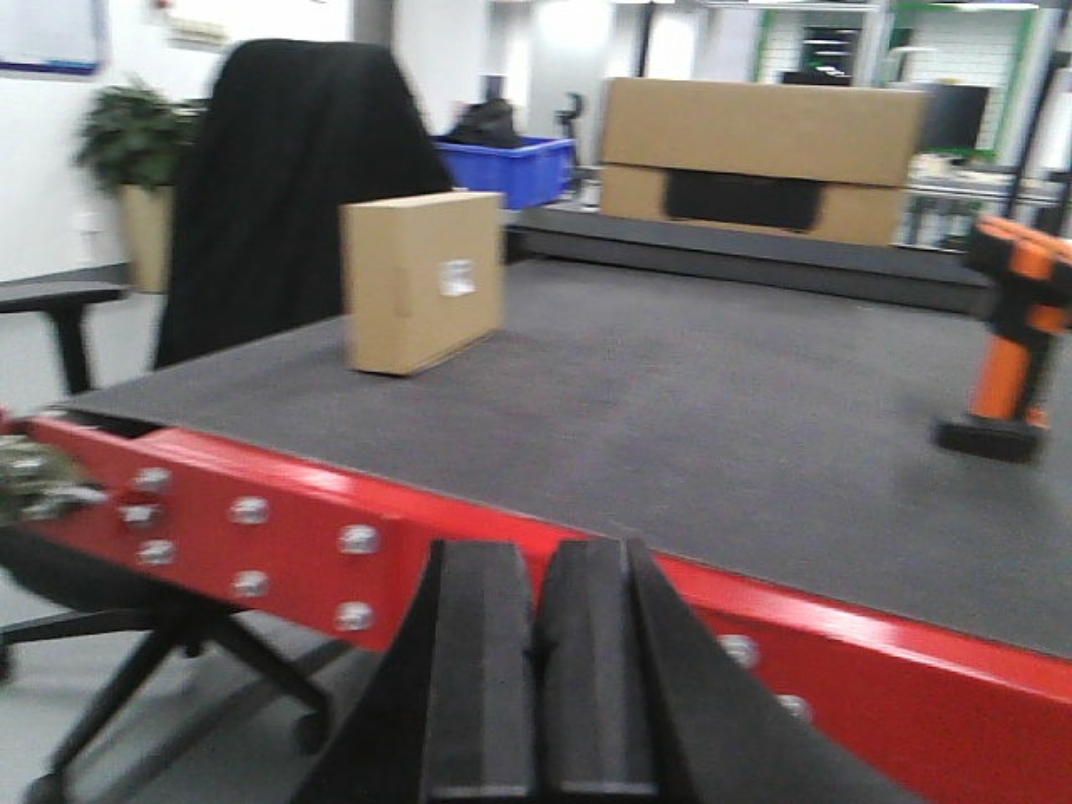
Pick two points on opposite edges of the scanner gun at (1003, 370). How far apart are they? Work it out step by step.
Physical size ≈ 17.1 cm
Edge pixels: (988, 458), (1029, 229)
Size in the image = √((1029 - 988)² + (458 - 229)²) = 233 px
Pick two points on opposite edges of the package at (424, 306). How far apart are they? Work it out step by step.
Physical size ≈ 15.4 cm
Edge pixels: (424, 196), (424, 369)
Size in the image = 369 - 196 = 173 px
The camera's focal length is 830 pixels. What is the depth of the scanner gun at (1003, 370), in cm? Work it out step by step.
Depth = focal length · physical size / size in the image = 830 · 17.1 / 233 = 60.9 cm
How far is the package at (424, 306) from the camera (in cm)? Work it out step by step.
Depth = focal length · physical size / size in the image = 830 · 15.4 / 173 = 73.9 cm
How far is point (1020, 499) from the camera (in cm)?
56.5
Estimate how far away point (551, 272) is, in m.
1.211
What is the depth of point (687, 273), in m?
1.247
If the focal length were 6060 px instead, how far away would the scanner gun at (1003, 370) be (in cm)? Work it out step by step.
Depth = focal length · physical size / size in the image = 6060 · 17.1 / 233 = 444.7 cm
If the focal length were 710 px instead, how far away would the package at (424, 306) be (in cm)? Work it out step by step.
Depth = focal length · physical size / size in the image = 710 · 15.4 / 173 = 63.2 cm
